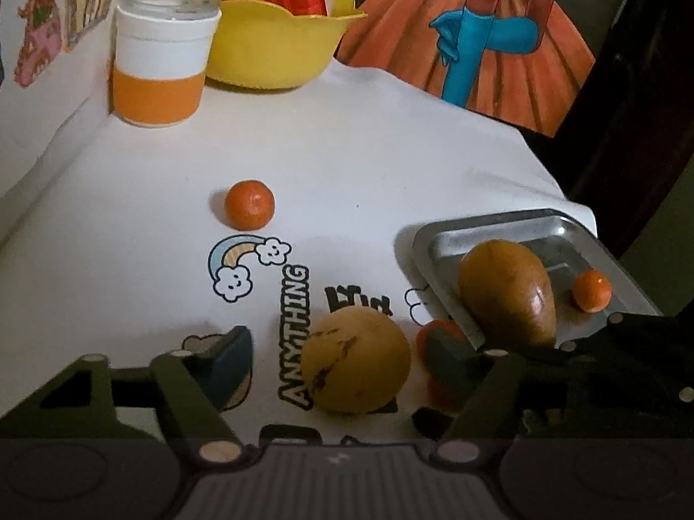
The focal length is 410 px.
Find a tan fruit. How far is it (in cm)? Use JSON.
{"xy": [504, 284], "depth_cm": 20.5}
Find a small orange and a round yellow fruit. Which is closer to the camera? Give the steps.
Small orange: pixel (248, 205), depth ≈ 22.7 cm
Round yellow fruit: pixel (355, 363), depth ≈ 15.2 cm
Depths: 15.2 < 22.7
Closer: round yellow fruit
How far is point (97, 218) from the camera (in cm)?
20.6
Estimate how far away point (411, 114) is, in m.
0.467
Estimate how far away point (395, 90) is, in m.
0.514
